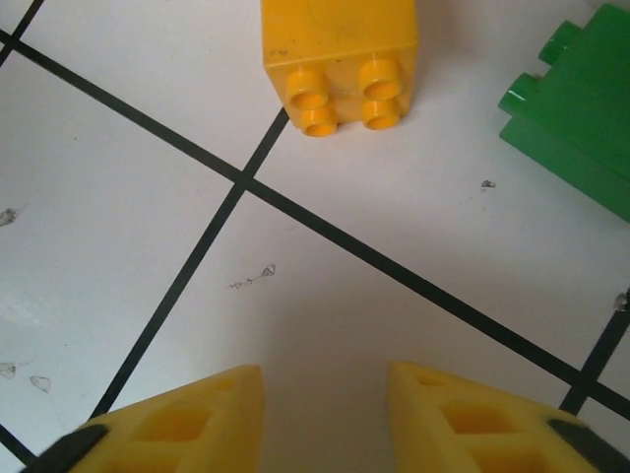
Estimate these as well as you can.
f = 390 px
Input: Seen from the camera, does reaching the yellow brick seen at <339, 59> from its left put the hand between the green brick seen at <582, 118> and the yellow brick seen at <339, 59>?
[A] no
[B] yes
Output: A
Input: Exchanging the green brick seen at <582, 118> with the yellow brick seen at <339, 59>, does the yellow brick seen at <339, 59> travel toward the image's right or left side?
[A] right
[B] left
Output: A
